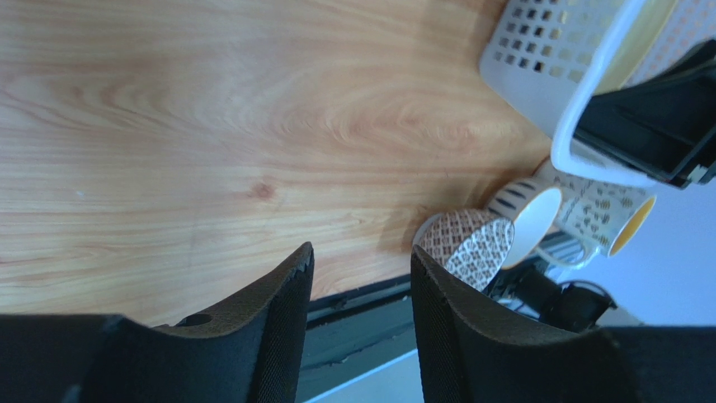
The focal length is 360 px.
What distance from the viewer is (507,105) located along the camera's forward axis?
0.35m

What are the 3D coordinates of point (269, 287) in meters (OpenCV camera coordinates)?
(-0.025, 0.022, 0.097)

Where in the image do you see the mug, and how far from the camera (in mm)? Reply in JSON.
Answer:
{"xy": [604, 214], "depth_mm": 402}

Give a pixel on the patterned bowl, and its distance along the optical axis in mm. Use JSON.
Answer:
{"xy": [471, 243], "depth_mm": 314}

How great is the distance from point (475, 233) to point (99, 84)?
0.27 meters

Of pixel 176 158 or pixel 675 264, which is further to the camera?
pixel 675 264

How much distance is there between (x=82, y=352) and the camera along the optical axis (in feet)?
0.10

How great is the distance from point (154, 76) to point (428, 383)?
17.2 centimetres

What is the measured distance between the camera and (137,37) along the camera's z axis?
0.16 m

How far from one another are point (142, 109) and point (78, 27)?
0.128 ft

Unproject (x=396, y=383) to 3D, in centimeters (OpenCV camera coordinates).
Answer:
(5.1, 27.0, 54.9)

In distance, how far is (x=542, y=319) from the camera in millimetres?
572

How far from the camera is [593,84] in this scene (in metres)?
0.20

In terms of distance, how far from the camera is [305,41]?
0.20 metres

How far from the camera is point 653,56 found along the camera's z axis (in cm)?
42.7

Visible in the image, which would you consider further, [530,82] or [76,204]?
[530,82]

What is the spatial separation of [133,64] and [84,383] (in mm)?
171

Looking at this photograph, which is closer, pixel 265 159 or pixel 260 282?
pixel 260 282

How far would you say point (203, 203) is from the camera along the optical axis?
215mm
